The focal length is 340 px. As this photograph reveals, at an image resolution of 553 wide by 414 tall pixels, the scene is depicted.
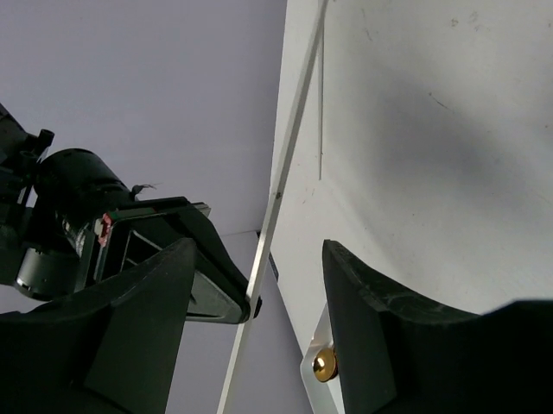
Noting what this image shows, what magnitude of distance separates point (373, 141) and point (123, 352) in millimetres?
306

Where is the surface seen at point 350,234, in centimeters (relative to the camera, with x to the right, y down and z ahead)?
(9.6, 2.9, 40.6)

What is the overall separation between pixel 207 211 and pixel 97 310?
17.3 cm

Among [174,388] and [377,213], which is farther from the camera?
[174,388]

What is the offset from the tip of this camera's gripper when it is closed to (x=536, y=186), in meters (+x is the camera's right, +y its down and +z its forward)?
(0.154, -0.030, 0.038)

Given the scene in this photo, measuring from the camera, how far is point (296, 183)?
1.835 feet

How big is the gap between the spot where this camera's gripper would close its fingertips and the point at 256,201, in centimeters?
68.5

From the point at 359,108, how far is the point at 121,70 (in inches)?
16.59

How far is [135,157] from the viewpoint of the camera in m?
0.670

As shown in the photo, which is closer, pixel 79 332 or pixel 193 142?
pixel 79 332

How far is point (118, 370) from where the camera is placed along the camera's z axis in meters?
0.077

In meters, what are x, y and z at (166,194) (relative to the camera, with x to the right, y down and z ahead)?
(-0.229, -0.035, 0.750)

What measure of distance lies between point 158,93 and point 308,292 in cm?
43.9

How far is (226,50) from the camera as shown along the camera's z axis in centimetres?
58.7

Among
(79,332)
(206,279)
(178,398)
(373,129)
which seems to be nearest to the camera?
(79,332)

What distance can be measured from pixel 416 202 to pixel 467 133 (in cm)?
7.4

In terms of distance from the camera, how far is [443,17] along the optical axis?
9.10 inches

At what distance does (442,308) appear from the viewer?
77 millimetres

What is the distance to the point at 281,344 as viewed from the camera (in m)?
0.682

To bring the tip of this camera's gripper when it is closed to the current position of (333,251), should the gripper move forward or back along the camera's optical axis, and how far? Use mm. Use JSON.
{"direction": "back", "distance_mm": 21}

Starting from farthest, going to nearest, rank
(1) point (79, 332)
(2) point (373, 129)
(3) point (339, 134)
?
(3) point (339, 134)
(2) point (373, 129)
(1) point (79, 332)

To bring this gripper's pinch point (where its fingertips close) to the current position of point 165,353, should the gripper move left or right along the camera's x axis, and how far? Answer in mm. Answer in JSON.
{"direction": "left", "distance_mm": 29}

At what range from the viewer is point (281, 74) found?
0.555m

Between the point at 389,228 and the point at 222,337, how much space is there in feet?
1.559

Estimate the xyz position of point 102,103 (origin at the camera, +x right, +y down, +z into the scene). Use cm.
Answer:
(-29.2, -18.7, 58.7)

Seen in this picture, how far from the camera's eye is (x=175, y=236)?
7.60 inches

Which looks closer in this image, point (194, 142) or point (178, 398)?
point (178, 398)
